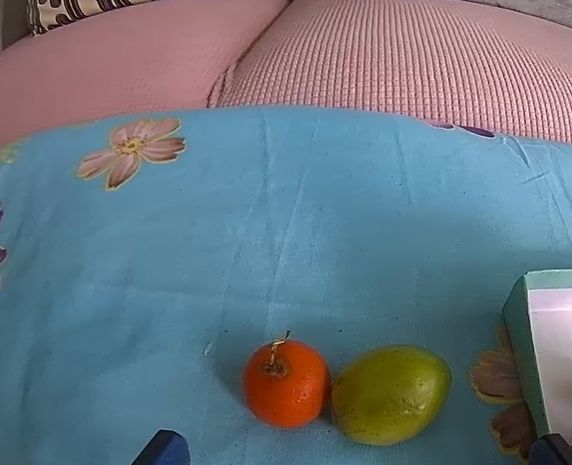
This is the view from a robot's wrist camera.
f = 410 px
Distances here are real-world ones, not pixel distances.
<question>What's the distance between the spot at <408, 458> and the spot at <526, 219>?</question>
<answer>Close to 16.5cm.</answer>
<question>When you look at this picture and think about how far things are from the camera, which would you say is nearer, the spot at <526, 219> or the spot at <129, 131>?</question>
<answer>The spot at <526, 219>.</answer>
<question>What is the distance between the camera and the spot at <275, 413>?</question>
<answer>14.4cm from the camera.</answer>
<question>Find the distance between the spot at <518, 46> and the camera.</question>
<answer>Close to 41.2cm.</answer>
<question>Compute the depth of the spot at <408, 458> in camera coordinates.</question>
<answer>14.0cm or so.</answer>
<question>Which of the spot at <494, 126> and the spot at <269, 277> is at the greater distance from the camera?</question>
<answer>Looks like the spot at <494, 126>.</answer>
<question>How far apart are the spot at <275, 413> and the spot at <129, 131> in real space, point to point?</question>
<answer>Close to 26.1cm.</answer>
